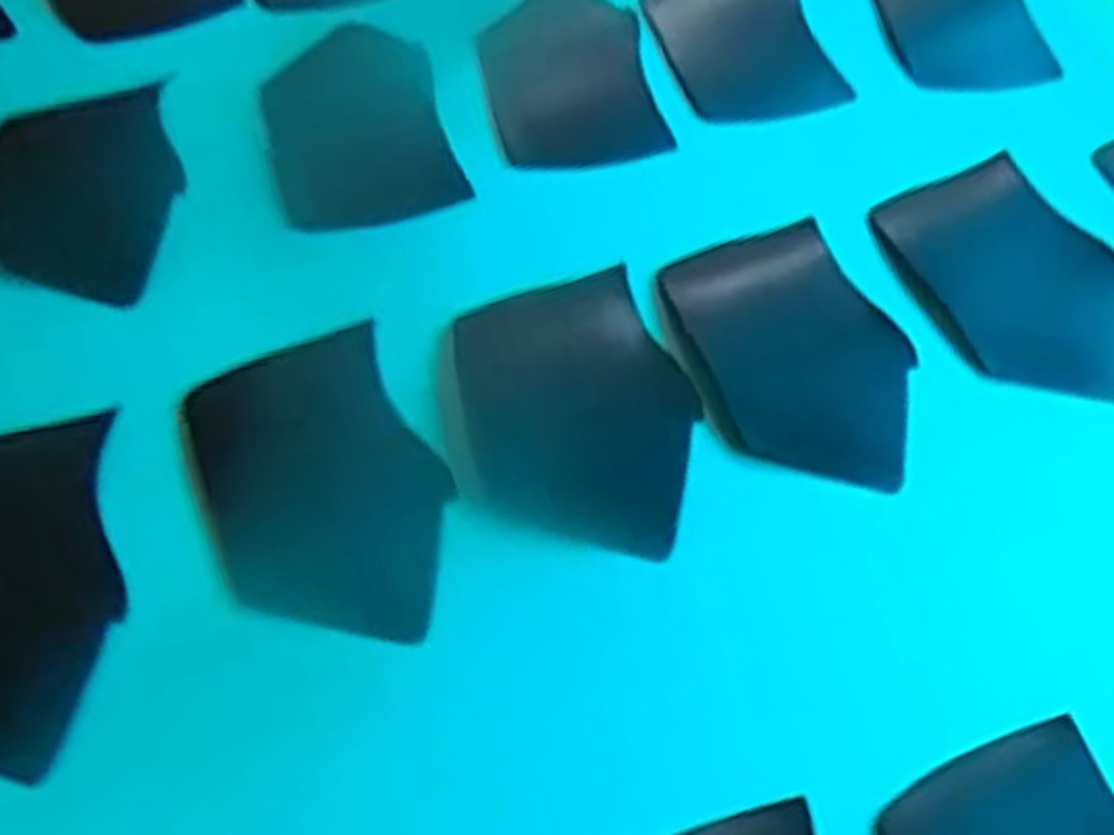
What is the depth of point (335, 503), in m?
0.459
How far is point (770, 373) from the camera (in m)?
0.493
